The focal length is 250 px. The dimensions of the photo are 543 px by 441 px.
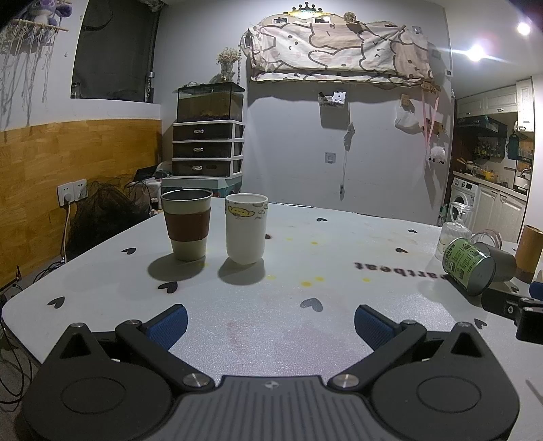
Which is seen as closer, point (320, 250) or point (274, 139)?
point (320, 250)

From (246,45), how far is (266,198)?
1172mm

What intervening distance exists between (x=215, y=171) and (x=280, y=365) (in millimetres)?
1046

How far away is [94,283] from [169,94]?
1.356 meters

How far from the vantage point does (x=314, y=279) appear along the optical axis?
0.349m

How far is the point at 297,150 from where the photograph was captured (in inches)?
47.33

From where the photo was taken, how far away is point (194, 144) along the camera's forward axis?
107.7 cm

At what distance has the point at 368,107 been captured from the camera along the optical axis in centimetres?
102.9

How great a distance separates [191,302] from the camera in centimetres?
28.4

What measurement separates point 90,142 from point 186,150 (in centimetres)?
47.1

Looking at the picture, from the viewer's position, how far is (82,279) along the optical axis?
0.971 ft

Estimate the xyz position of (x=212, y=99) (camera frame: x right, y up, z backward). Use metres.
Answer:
(-0.276, 0.699, -1.026)

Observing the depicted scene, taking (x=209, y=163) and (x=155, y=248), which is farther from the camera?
(x=209, y=163)

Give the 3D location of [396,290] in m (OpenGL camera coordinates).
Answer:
(0.179, -0.062, -0.327)

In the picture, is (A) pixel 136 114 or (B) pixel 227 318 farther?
(A) pixel 136 114

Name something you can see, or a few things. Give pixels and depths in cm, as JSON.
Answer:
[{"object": "brown-sleeved cup", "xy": [187, 224], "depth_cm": 34.7}, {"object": "white cartoon cup", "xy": [246, 232], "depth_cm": 35.1}]

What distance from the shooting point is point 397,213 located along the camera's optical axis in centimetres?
118.9

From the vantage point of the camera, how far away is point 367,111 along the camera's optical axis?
3.407ft
